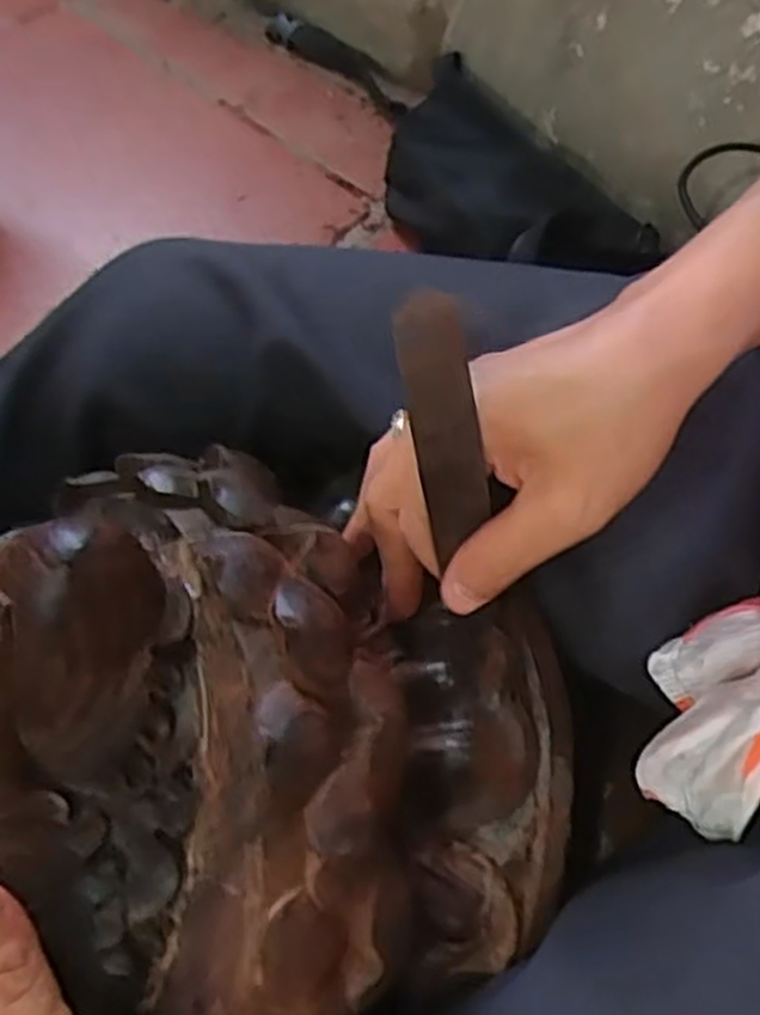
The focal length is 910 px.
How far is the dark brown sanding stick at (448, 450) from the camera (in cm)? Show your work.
Edges: (422, 293), (463, 543)
Real size ~ 7.7 cm
Size in the image = sqrt((463 - 422)**2 + (543 - 293)**2) = 253 px
Depth = focal length * real size / size in the image = 910 * 7.7 / 253 = 27.7 cm
